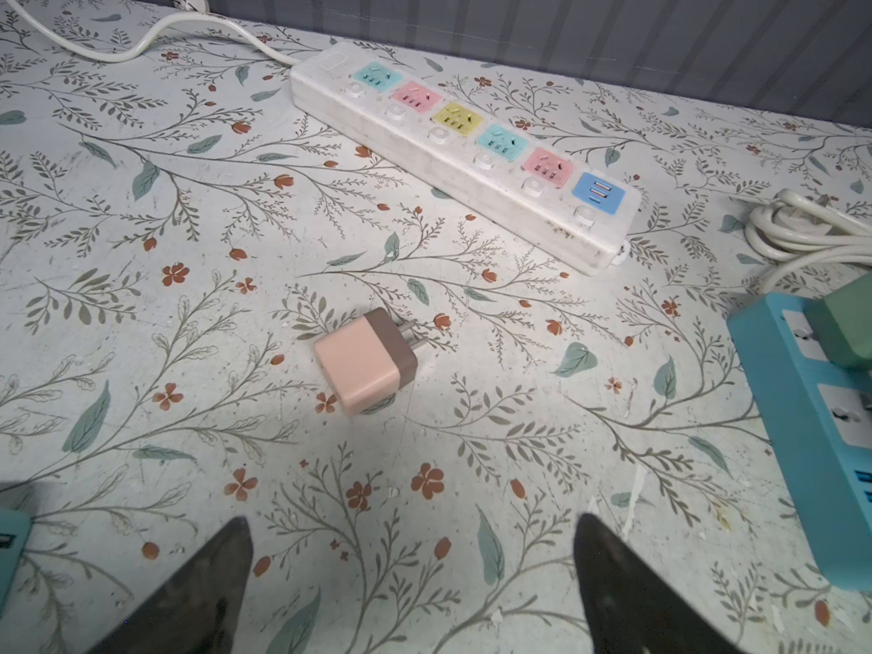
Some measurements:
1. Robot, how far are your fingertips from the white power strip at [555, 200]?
245 mm
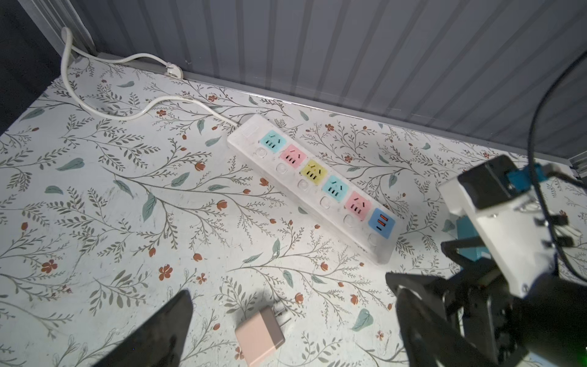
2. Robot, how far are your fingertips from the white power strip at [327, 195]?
230 mm
